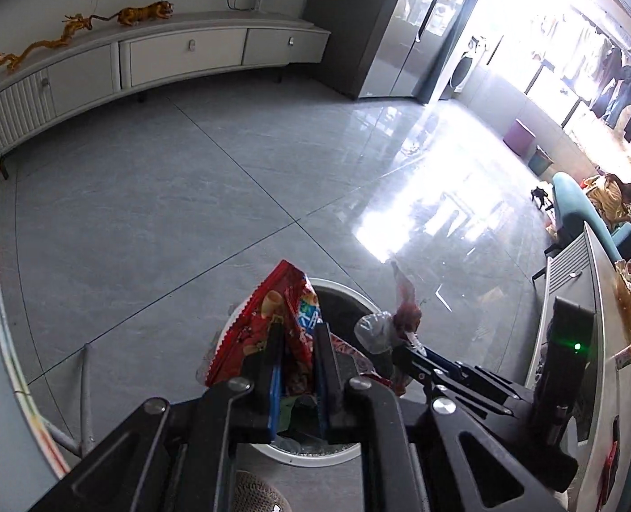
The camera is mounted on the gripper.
Operator: Where along the depth axis is the red snack bag at [270, 315], counting from the camera, in centimetres?
Robot: ~12.2 centimetres
Operator: Identify the one closer to the camera: the long white TV cabinet at [167, 56] or the bin at [349, 291].
Robot: the bin
Operator: Measure the straight-line distance from the long white TV cabinet at [167, 56] to the spot at [133, 339]. Answer in centimetres.
Robot: ~109.6 centimetres
Operator: What's the distance from my viewpoint to the spot at [280, 114], in centimetres?
Robot: ~115.3 centimetres
Operator: What depth does the camera see the spot at [470, 228] at, in centimetres?
Robot: ~112.5 centimetres
Operator: What distance is there between the red snack bag at [270, 315] and the bin at [349, 291], in centimetres?
Robot: ~27.7 centimetres
Operator: quick q: the spot at [473, 303] under 60 centimetres from the cam?
Robot: no
Operator: The spot at [390, 283] or the spot at [504, 178]: which one is farther away from the camera?
Robot: the spot at [504, 178]
